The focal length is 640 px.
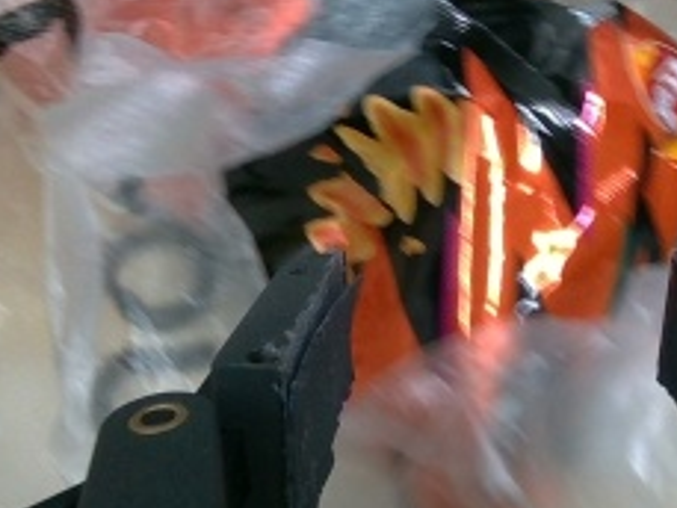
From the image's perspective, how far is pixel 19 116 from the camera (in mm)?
229

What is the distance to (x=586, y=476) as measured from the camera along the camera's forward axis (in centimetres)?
16.6

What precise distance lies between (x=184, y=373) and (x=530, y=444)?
0.099 meters

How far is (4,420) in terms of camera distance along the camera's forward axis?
0.190 meters

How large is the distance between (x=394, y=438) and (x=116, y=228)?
0.103 meters

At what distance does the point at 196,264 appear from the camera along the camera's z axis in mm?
198

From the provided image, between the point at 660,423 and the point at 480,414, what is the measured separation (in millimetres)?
52

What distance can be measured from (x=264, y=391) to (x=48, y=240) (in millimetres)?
160

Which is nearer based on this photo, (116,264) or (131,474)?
(131,474)

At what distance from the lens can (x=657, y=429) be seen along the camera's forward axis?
0.554ft

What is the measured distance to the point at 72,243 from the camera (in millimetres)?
206

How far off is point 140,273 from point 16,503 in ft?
0.219

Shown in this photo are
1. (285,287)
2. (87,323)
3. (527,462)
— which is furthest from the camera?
(87,323)

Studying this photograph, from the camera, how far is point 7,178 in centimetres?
22.4

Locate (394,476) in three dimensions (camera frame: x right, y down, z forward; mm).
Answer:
(15, 60, 171)

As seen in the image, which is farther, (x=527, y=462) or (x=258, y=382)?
(x=527, y=462)

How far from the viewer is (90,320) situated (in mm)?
198

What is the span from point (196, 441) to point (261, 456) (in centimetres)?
1.0

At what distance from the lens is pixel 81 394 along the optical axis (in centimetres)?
19.0

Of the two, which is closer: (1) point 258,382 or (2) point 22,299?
(1) point 258,382

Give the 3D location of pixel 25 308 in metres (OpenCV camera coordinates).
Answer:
(-0.089, 0.016, 0.204)

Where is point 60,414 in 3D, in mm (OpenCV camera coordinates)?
(-74, 44, 189)

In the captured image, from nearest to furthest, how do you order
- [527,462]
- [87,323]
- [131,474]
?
[131,474] < [527,462] < [87,323]
